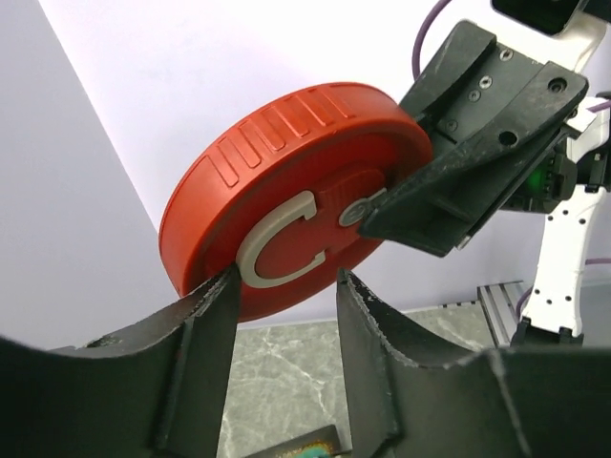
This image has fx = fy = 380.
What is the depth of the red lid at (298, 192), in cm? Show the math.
True span ≈ 10.1 cm
Opposite edges: (177, 289), (401, 110)
Apparent span = √((401 - 177)² + (289 - 110)²) = 287 px
Depth = focal length · true span / apparent span = 380 · 10.1 / 287 = 13.4 cm
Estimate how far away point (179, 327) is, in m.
0.08
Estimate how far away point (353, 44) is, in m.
0.64
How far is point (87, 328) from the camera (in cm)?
70.1
